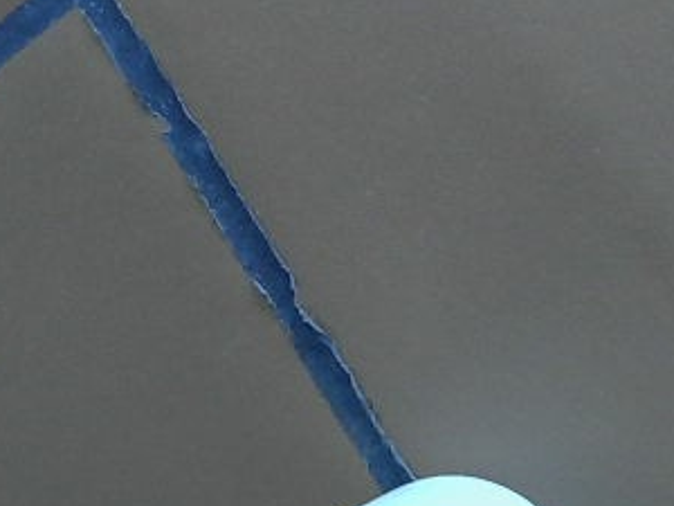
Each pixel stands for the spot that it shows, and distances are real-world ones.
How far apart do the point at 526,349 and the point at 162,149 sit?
0.342 ft

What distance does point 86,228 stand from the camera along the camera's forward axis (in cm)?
27.1

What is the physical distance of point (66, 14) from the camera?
0.272 m

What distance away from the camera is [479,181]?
0.821 ft

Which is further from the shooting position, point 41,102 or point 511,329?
point 41,102

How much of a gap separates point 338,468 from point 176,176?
0.085m

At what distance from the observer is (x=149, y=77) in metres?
0.267

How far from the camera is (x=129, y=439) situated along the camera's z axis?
0.270 metres

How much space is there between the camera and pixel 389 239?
0.255 meters

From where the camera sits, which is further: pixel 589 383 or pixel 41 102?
pixel 41 102

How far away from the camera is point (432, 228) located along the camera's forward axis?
9.94 inches

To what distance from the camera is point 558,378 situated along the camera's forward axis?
0.247 metres

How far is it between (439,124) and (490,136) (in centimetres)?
1.3

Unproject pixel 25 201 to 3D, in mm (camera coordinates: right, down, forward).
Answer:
(-83, -14, 275)

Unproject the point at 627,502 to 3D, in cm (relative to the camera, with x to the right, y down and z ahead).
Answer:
(6.8, 5.8, 24.3)

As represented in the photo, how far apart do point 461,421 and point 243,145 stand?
0.286 feet

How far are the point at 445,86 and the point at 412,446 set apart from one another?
0.287 feet

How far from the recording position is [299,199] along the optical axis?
259mm

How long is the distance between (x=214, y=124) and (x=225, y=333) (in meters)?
0.053

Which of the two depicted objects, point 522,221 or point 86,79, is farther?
point 86,79

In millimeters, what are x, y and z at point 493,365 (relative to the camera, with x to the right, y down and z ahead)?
(37, 27, 250)
